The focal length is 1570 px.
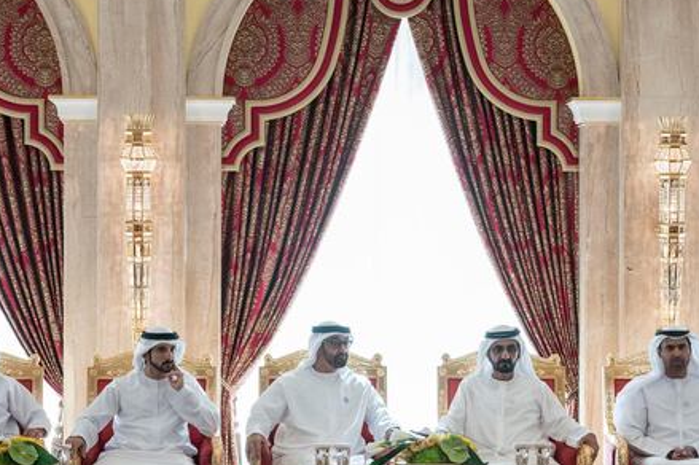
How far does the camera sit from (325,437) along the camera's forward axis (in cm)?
774

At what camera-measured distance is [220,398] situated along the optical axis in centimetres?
893

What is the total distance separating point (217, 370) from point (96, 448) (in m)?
1.09

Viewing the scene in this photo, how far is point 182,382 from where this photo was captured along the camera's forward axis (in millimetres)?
7712

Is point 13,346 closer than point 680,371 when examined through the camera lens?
No

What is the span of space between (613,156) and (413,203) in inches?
49.5

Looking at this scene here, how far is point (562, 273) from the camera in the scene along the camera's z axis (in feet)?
30.1

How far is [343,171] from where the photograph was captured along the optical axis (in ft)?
30.3

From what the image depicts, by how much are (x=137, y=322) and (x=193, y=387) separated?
90cm

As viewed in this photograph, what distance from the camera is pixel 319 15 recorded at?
9.26 metres

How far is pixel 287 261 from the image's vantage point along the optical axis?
917cm

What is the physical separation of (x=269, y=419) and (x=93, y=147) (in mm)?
2031

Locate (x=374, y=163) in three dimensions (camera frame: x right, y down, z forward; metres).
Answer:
(0.15, -0.41, 9.42)

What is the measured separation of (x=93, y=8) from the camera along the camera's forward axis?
8.76 m

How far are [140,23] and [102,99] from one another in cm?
47

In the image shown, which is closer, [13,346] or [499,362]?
[499,362]

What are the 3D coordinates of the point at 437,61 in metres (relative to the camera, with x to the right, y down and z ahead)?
(0.52, -1.01, 9.30)

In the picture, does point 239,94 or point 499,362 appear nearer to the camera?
point 499,362

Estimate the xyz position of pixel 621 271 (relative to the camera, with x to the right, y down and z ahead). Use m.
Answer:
(1.51, 0.22, 8.69)

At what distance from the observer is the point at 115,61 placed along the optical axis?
28.3 feet

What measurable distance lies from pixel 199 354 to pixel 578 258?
88.4 inches
